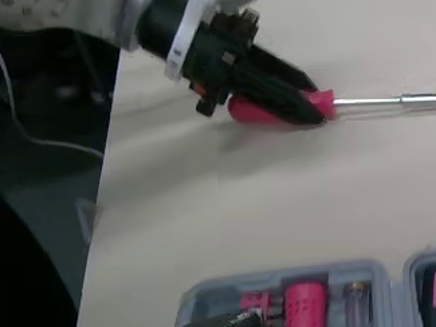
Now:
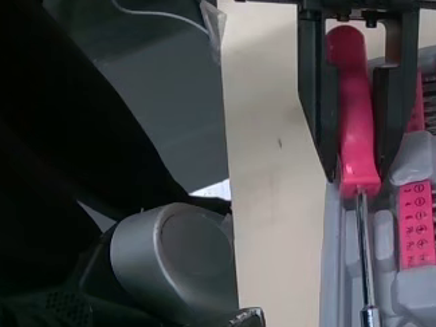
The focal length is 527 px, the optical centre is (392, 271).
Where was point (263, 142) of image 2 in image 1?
out of view
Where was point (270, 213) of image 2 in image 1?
out of view
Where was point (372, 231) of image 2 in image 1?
out of view
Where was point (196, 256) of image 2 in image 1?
out of view
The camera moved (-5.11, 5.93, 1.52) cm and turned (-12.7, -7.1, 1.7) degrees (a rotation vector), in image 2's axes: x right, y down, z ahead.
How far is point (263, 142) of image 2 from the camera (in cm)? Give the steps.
Same point in image 1: out of view, so can't triangulate
Depth by eye ~ 32.9 cm
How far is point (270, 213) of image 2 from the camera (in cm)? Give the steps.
Same point in image 1: out of view, so can't triangulate
Depth by eye ~ 30.2 cm
